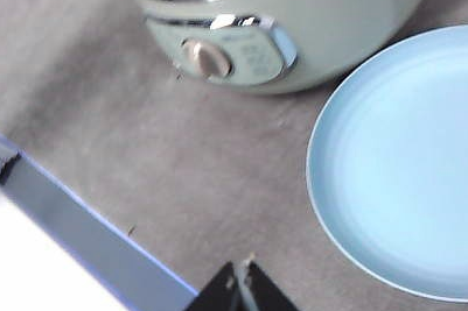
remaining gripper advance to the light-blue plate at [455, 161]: 9.0 in.
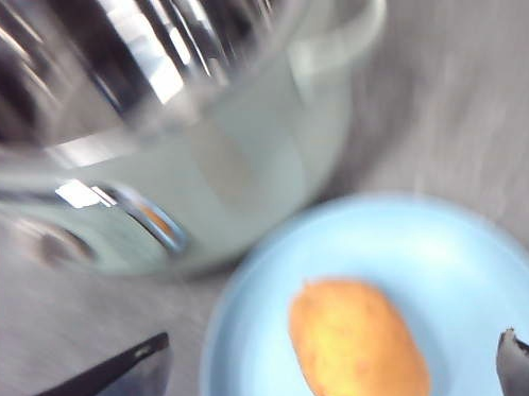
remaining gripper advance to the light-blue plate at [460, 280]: 6.1 in.
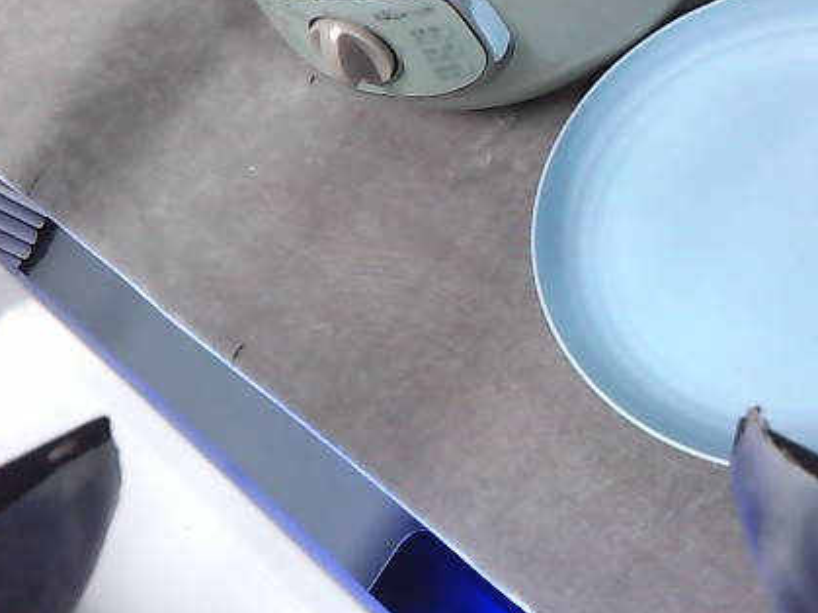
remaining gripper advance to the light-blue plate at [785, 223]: 8.5 in.
